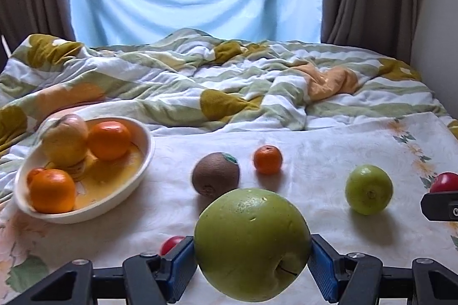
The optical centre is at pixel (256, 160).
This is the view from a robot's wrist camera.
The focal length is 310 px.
Q1. Report x, y, z in millimeters for the large green apple, relative to the camera, with axes x right, y down, z forward.
A1. [0, 28, 117]

